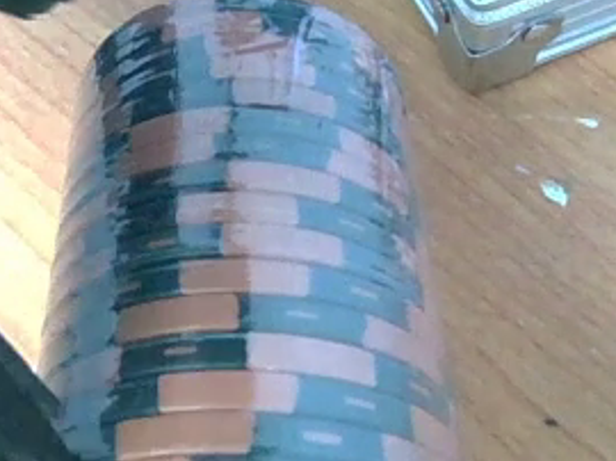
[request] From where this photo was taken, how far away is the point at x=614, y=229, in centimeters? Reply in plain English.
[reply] From the viewpoint of this photo, the point at x=614, y=229 is 17.9 centimeters away.
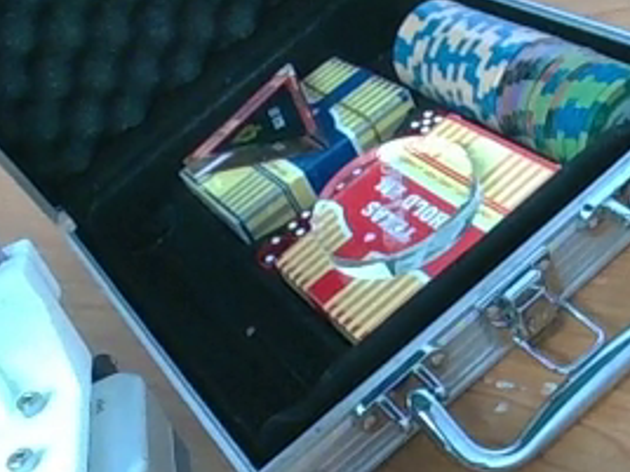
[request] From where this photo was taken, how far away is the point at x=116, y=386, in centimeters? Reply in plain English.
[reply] From the viewpoint of this photo, the point at x=116, y=386 is 18.1 centimeters away.
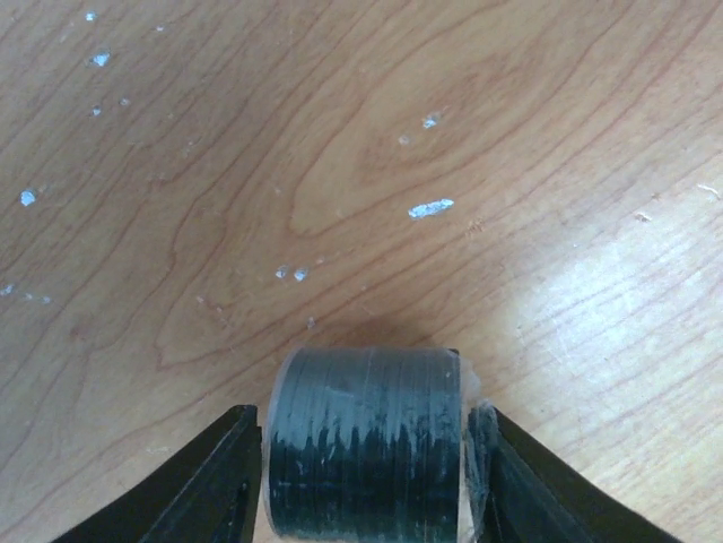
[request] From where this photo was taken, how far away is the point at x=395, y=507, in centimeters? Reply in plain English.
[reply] From the viewpoint of this photo, the point at x=395, y=507 is 7.9 centimeters away.
